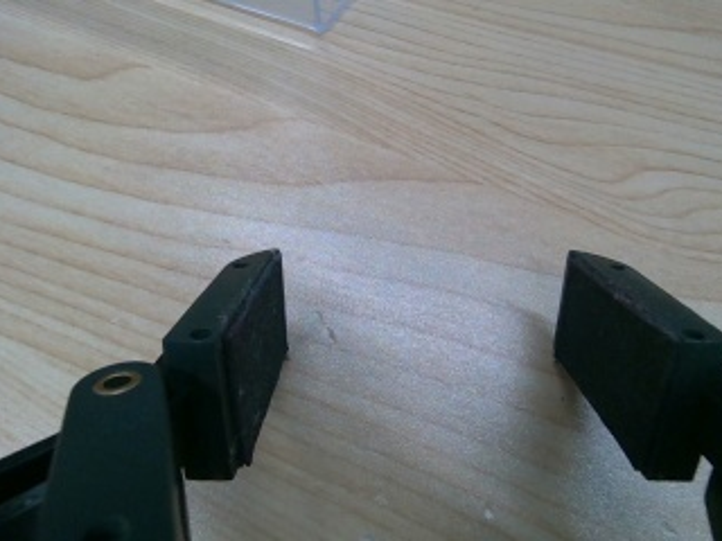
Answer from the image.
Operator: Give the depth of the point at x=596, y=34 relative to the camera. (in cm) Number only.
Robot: 16.1
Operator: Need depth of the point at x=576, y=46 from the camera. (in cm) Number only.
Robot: 15.8
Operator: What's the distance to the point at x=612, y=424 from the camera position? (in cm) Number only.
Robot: 7.7
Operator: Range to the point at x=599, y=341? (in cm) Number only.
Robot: 8.1
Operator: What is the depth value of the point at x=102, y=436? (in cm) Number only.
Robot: 5.6
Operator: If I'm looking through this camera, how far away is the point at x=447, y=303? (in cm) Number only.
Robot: 11.7
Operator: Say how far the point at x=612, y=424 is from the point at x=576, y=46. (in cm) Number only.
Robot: 13.2
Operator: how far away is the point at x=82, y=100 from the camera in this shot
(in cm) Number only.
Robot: 15.0
